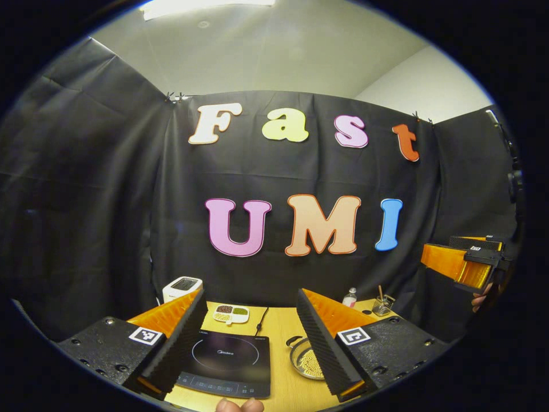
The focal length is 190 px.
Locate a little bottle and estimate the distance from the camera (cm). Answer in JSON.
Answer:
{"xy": [350, 297], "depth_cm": 65.7}

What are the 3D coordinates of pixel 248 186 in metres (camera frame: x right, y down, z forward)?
(-0.123, -0.107, 0.860)

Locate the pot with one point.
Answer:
(305, 360)

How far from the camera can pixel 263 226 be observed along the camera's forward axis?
83.0 cm

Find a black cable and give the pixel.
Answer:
(259, 324)

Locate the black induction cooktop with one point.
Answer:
[225, 357]

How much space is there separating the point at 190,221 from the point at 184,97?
991mm

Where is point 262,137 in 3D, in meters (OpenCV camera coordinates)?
(-0.053, -0.409, 0.892)

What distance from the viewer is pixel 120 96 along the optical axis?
49.6cm

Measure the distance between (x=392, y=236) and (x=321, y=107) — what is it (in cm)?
90.1

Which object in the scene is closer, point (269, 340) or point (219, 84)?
point (269, 340)

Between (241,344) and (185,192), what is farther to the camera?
(185,192)

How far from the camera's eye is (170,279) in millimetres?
805

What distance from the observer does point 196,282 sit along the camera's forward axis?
0.710m

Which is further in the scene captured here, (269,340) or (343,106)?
(343,106)

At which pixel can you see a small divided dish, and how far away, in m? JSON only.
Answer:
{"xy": [231, 312], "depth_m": 0.677}

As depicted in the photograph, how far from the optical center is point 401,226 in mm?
841

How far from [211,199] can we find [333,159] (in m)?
0.646

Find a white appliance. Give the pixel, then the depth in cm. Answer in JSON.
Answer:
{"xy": [180, 288], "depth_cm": 62.2}

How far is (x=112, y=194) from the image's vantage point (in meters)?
0.582

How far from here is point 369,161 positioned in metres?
0.858

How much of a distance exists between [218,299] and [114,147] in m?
1.013

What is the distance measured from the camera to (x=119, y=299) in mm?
522
